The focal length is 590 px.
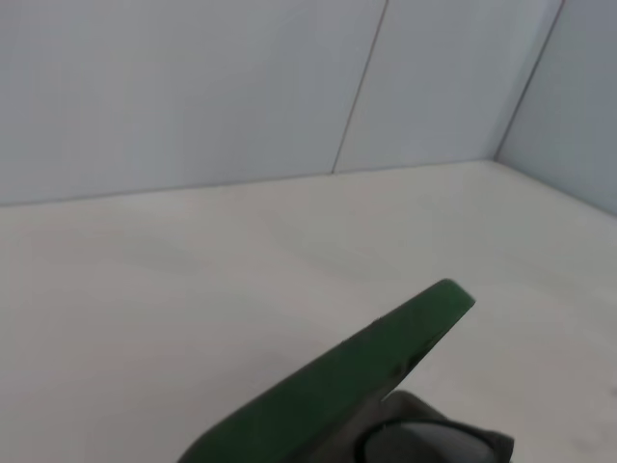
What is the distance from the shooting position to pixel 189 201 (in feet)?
1.41

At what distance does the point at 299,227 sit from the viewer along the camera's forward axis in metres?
0.45

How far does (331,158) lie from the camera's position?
0.56 metres

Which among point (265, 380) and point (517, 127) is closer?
point (265, 380)

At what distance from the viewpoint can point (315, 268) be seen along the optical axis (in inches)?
15.66

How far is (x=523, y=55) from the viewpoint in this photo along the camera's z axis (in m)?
0.76

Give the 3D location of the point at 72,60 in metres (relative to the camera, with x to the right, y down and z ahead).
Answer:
(-0.130, -0.099, 0.337)

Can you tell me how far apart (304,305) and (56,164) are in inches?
6.85

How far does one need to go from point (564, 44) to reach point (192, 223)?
609 millimetres

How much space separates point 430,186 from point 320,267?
0.934 feet

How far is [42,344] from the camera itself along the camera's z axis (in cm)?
26.4

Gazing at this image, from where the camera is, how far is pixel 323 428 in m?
0.15

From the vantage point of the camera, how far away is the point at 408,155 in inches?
26.32

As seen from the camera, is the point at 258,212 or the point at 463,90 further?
the point at 463,90

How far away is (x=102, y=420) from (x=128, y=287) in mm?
94

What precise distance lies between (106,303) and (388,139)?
15.51 inches

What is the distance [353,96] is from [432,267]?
18.1cm

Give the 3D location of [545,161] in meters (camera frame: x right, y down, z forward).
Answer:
(0.334, -0.100, 0.814)

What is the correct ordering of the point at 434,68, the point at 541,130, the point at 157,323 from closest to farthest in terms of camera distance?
the point at 157,323 → the point at 434,68 → the point at 541,130

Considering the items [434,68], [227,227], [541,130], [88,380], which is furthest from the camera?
[541,130]

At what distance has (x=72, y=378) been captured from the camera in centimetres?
25.1

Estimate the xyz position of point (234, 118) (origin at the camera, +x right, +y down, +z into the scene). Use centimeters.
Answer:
(-5.1, -8.8, 44.6)

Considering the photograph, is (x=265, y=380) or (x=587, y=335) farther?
(x=587, y=335)
